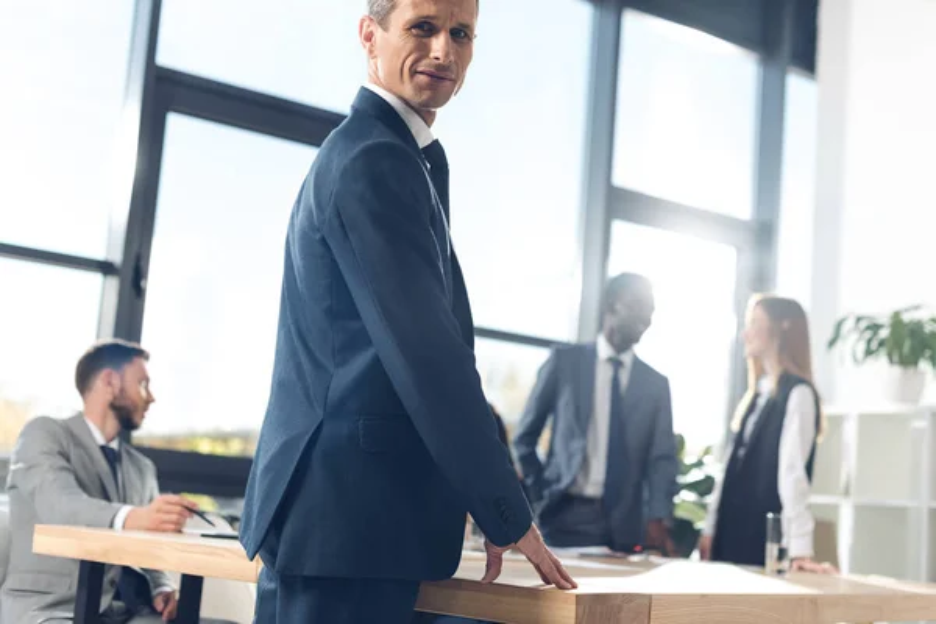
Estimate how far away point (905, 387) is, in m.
5.094
